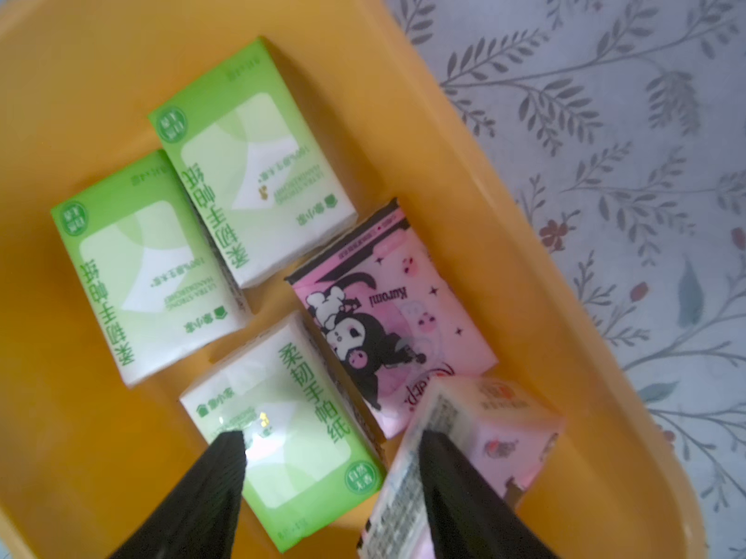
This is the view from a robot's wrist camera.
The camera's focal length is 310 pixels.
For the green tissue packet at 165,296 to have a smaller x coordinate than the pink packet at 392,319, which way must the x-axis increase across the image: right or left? Right.
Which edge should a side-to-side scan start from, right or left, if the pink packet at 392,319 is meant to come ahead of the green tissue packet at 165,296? Right.
